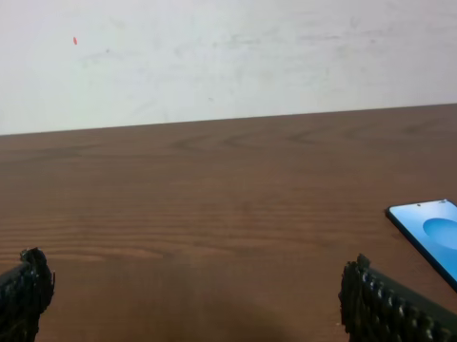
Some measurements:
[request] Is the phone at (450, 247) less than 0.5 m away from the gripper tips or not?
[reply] Yes.
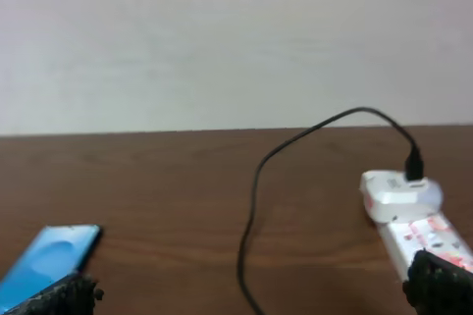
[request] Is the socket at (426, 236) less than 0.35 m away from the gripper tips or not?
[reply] Yes.
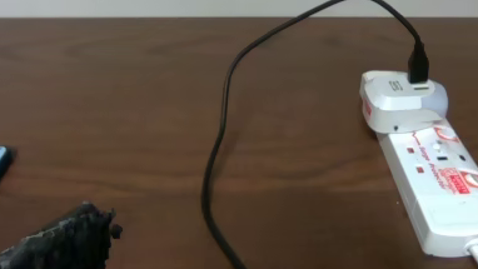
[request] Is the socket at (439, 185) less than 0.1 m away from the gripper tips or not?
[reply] No.
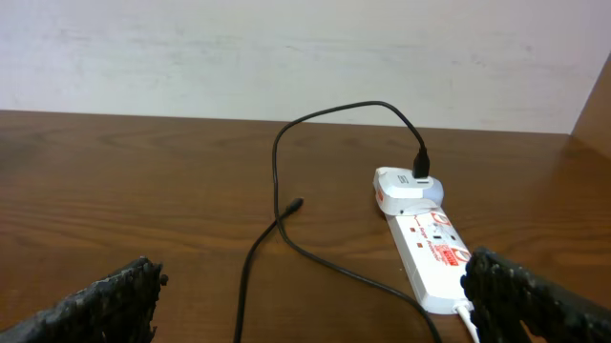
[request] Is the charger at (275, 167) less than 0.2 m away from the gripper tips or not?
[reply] No.
